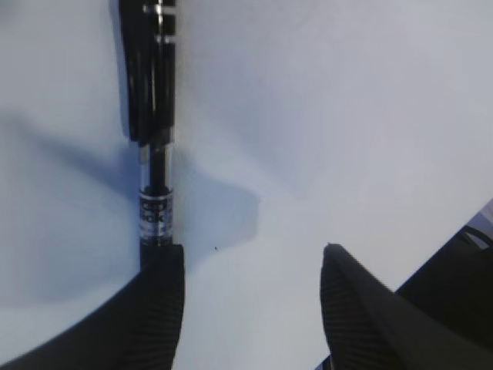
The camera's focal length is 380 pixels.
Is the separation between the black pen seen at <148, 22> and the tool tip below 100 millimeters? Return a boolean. True
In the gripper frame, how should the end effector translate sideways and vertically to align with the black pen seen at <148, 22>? 30 millimeters left / 74 millimeters up
